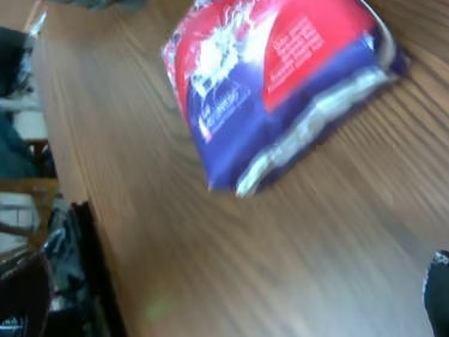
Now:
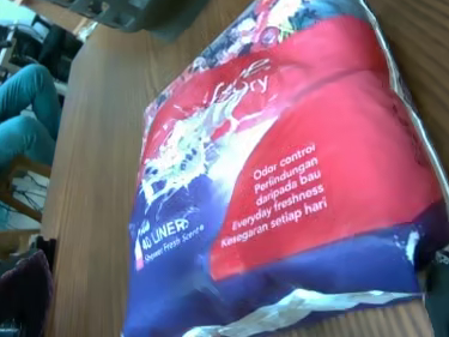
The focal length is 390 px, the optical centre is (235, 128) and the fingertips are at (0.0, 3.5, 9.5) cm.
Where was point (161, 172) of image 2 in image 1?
[205, 74]
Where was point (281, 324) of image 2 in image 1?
[310, 138]
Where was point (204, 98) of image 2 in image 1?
[217, 21]
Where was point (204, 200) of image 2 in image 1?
[244, 77]
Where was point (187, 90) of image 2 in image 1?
[200, 22]
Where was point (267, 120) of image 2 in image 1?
[273, 14]
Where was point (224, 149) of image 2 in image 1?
[249, 41]
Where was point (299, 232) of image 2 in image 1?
[314, 60]
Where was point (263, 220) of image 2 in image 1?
[290, 67]
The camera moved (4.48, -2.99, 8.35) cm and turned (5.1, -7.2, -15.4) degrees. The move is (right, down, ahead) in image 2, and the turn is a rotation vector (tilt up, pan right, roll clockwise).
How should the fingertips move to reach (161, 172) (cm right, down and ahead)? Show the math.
In image 1: (205, 74)
Lens distortion: small
Without the rotation = (205, 74) rotated by (-5.1, 7.2, 15.4) degrees = (264, 109)
Shift in x = 264 - 161 = 103 px
Pixels from centre = 264 - 235 = 29 px
Depth = (focal length * move right - pixels from centre * move ahead) / shift = (390 * 4.48 - 29 * 8.35) / 103 = (1747.2 - 242.15) / 103 = 1505.05 / 103 = 14.6 cm
Right of the camera = (x - centre x) * depth / focal length = (161 - 235) * 14.6 / 390 = -2.8 cm
Down from the camera = (y - centre y) * depth / focal length = (172 - 128) * 14.6 / 390 = 1.6 cm
From the fingertips = (right, down, depth) - fingertips = (-2.8, 1.6, 14.6) - (0.0, 3.5, 9.5) = (-2.8, -1.9, 5.1) cm
Is that point where the fingertips would close? no
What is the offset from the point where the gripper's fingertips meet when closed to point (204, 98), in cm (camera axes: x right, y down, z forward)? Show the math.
In image 1: (217, 21)
Lens distortion: small
Without the rotation = (217, 21) rotated by (-5.1, 7.2, 15.4) degrees = (290, 62)
Shift in x = 290 - 204 = 86 px
Pixels from centre = 290 - 235 = 55 px
Depth = (focal length * move right - pixels from centre * move ahead) / shift = (390 * 4.48 - 55 * 8.35) / 86 = (1747.2 - 459.25) / 86 = 1287.95 / 86 = 15.0 cm
Right of the camera = (x - centre x) * depth / focal length = (204 - 235) * 15.0 / 390 = -1.2 cm
Down from the camera = (y - centre y) * depth / focal length = (98 - 128) * 15.0 / 390 = -1.2 cm
From the fingertips = (right, down, depth) - fingertips = (-1.2, -1.2, 15.0) - (0.0, 3.5, 9.5) = (-1.2, -4.7, 5.5) cm
Is that point where the fingertips would close? no
